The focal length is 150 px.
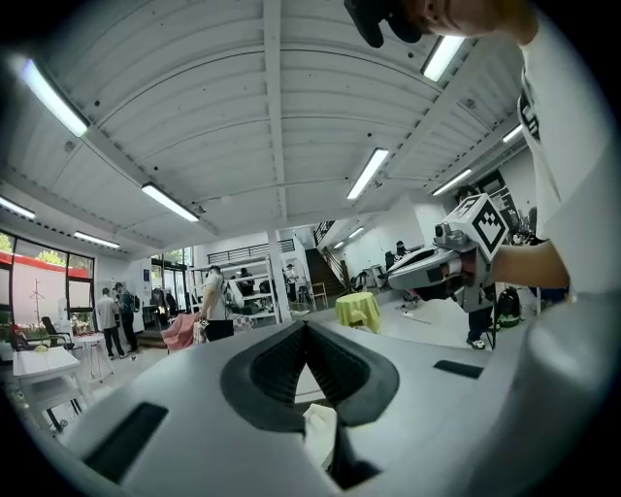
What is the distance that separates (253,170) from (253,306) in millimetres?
2638

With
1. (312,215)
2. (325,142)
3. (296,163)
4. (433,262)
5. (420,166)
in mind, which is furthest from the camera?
(312,215)

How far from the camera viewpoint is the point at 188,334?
6.885 feet

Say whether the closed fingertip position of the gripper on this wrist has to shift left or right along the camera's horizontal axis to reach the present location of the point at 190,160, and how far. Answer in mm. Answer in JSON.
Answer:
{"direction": "left", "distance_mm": 1500}

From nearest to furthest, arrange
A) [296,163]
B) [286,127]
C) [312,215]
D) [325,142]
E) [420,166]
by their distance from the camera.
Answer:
[286,127], [325,142], [296,163], [420,166], [312,215]

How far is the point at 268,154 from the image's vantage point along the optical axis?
67.94 inches

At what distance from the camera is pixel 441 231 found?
0.185m

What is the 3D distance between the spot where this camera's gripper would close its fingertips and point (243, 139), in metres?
1.994

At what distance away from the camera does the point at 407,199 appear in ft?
11.177

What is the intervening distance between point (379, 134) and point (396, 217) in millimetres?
2896

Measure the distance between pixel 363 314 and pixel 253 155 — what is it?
8.724 ft

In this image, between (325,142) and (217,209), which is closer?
(325,142)

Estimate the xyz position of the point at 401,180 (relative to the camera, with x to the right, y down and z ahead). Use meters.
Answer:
(2.171, -1.601, 2.895)

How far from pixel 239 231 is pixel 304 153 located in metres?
2.636

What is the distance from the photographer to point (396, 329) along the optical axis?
2.012 metres

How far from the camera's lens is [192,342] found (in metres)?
2.101

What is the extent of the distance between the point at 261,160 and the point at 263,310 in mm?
2976

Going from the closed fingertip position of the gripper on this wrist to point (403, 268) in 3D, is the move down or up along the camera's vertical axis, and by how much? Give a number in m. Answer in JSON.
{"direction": "up", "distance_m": 0.024}

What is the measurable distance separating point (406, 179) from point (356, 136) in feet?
6.596

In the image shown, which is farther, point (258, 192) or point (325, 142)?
point (258, 192)

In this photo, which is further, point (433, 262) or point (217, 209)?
point (217, 209)

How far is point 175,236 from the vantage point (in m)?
3.066

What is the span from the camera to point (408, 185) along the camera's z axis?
10.514 ft

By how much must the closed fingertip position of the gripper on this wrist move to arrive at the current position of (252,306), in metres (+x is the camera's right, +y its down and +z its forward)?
(-1.202, 1.195, 2.809)

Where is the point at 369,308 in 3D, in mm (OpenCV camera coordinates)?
(888, 872, 1951)

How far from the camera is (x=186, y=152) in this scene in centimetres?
126.3

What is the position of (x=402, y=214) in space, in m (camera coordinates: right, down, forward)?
(2.668, -0.980, 3.680)
